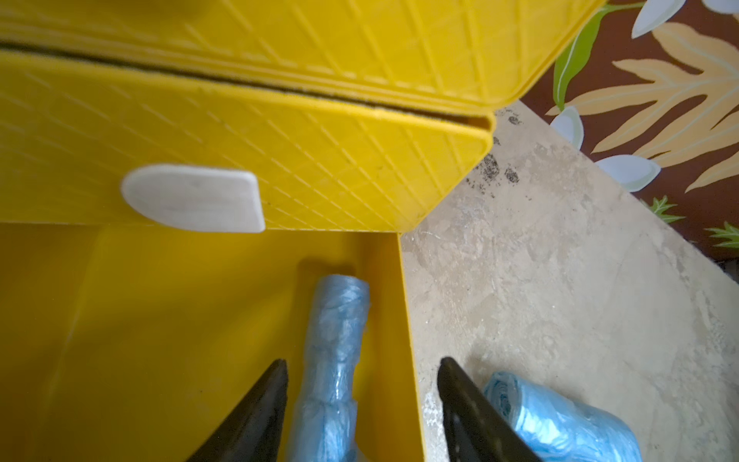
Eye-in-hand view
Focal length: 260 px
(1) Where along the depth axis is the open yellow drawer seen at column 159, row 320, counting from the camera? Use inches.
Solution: 6.1
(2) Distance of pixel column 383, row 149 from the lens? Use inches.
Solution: 3.2
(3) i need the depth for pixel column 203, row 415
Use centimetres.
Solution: 14.5
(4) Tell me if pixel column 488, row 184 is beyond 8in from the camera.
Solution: yes
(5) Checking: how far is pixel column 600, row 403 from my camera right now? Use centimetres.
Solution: 21.5
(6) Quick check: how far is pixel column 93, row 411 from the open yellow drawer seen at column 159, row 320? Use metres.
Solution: 0.046
